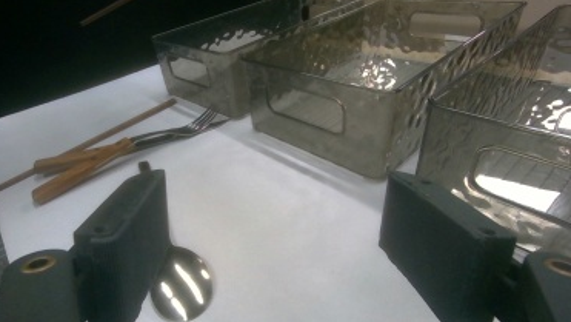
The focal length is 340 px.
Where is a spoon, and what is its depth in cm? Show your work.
Position in the image: (182, 288)
Edge pixels: (170, 319), (198, 255)
Size in the image = √((198 − 170)² + (319 − 255)²) = 70 px
Actual size ≈ 4.3 cm
Distance = focal length × actual size ÷ size in the image = 340 × 4.3 ÷ 70 = 20.9 cm
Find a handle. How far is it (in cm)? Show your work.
Position in the image: (80, 171)
Edge pixels: (34, 201), (129, 141)
Size in the image = √((129 − 34)² + (201 − 141)²) = 112 px
Actual size ≈ 9.8 cm
Distance = focal length × actual size ÷ size in the image = 340 × 9.8 ÷ 112 = 29.8 cm
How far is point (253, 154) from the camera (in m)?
0.319
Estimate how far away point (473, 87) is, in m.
0.237
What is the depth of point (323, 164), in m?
0.292
